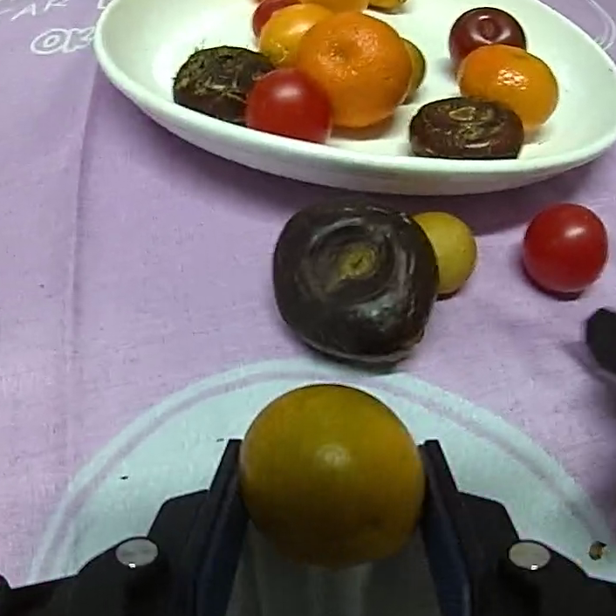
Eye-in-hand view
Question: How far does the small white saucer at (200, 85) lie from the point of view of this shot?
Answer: Somewhere near 18.1 cm.

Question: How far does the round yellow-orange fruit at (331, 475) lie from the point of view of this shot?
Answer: Somewhere near 9.3 cm.

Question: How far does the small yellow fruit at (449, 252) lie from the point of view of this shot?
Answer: Somewhere near 15.5 cm.

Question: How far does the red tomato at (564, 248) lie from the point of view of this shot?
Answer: Somewhere near 15.7 cm.

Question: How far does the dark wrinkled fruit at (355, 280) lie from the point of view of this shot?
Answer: Somewhere near 13.5 cm.

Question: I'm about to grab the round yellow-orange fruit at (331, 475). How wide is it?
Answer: It measures about 3.6 cm.

